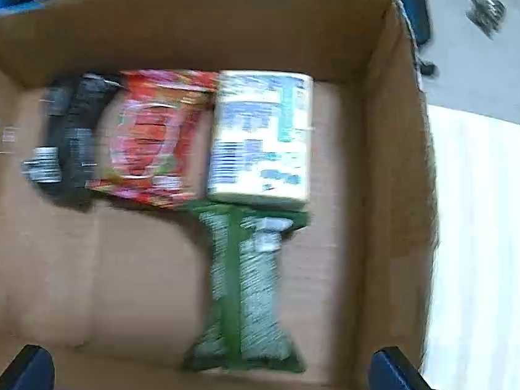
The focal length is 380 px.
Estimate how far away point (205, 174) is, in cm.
27.8
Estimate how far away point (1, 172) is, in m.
0.306
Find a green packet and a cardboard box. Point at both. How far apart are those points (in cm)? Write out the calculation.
Green packet: pixel (241, 337), depth ~ 24.7 cm
Cardboard box: pixel (108, 288), depth ~ 27.8 cm
Difference in the image plane ~ 10.2 cm
Depth difference = 27.8 - 24.7 = 3.1 cm
Total distance = sqrt(difference in the image plane**2 + depth difference**2) = sqrt(10.2**2 + 3.1**2) = 10.7 cm
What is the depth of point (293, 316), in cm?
25.7
